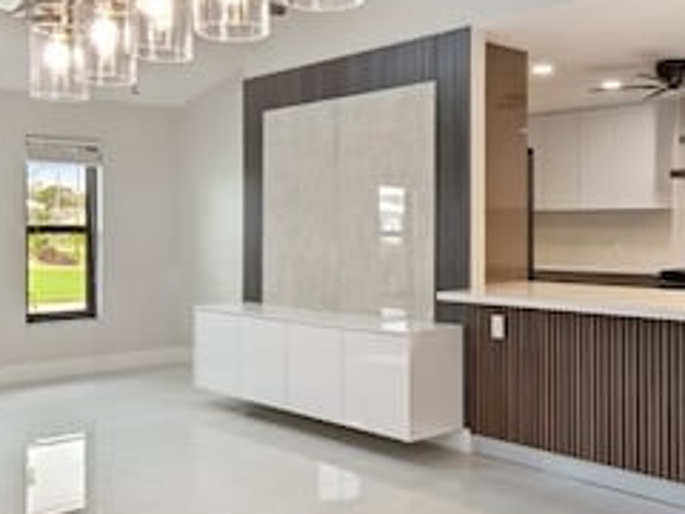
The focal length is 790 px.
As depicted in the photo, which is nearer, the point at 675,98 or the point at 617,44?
the point at 617,44

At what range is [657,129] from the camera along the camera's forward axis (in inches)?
252

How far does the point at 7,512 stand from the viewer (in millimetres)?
4013

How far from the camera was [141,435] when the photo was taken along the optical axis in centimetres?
540

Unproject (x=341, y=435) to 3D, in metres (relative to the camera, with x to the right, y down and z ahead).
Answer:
(0.01, 1.16, 5.37)

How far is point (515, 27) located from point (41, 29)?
2.68 meters

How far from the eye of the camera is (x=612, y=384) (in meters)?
4.08

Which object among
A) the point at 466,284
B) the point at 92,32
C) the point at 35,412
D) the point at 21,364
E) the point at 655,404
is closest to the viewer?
the point at 92,32

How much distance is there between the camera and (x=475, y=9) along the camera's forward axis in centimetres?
465

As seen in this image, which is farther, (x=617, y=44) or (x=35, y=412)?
(x=35, y=412)

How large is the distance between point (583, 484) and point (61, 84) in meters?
3.23

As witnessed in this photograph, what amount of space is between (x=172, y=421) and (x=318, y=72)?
2716mm

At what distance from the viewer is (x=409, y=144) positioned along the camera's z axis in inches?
202

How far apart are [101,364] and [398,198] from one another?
396 centimetres

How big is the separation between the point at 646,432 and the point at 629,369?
1.03 feet

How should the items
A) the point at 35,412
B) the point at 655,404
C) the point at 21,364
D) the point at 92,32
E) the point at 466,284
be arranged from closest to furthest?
the point at 92,32 → the point at 655,404 → the point at 466,284 → the point at 35,412 → the point at 21,364

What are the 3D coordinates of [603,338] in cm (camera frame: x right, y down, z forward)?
(138, 42, 412)

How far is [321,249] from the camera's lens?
19.2 ft

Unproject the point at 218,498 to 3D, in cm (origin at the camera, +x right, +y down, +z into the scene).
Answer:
(-60, 119, 413)

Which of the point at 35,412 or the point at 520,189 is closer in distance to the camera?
the point at 520,189

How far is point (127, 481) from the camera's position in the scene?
445 centimetres

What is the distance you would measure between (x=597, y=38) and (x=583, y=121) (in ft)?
7.16

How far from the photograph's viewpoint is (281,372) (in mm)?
5508
